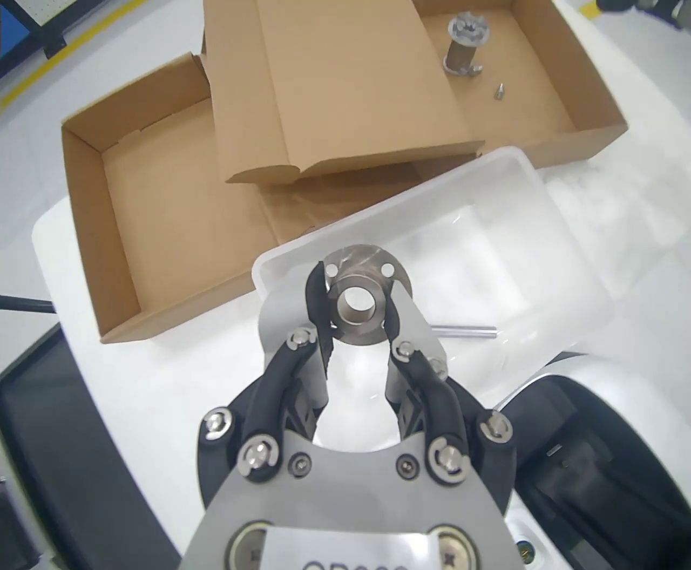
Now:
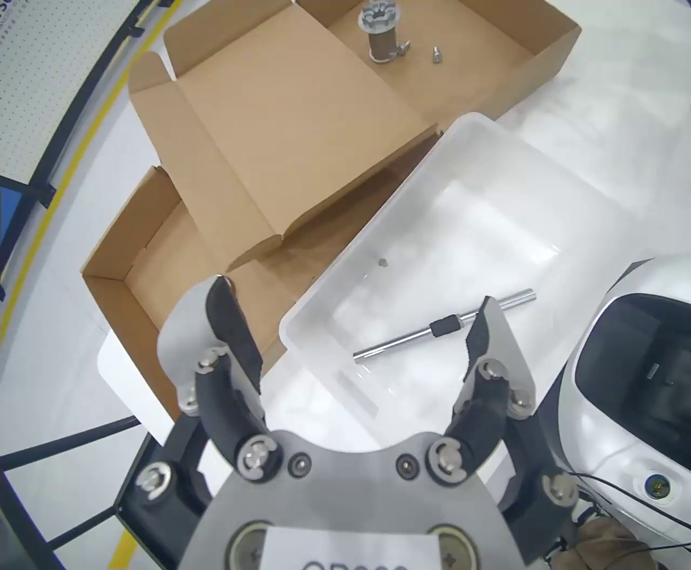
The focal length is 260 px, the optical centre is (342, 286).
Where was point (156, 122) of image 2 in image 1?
[218, 8]
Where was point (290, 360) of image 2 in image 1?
[249, 302]
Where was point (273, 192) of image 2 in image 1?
[306, 130]
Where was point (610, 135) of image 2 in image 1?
[610, 228]
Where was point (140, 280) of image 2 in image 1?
[119, 161]
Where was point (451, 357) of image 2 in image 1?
hidden
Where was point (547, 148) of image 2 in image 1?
[556, 214]
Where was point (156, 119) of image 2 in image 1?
[219, 6]
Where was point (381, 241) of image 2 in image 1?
[381, 227]
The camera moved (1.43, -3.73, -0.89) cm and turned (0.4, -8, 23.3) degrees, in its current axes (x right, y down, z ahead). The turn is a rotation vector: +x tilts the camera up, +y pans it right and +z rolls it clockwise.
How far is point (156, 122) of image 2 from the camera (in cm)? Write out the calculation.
Match in image 1: (218, 8)
Lens distortion: too large to triangulate
Depth by eye ≈ 30.7 cm
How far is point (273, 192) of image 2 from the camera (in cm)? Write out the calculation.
Match in image 1: (306, 130)
Lens distortion: small
Without the rotation = (306, 130) rotated by (-0.4, 8, -23.3) degrees = (285, 155)
Shift in y = 155 - 192 = -37 px
Pixels from centre = 155 - 286 = -131 px
Depth = (focal length × move down - pixels from centre × move ahead) / shift = (260 × (-3.73) - (-131) × (-0.89)) / (-37) = (-969.8 - 116.59) / (-37) = -1086.39 / (-37) = 29.4 cm
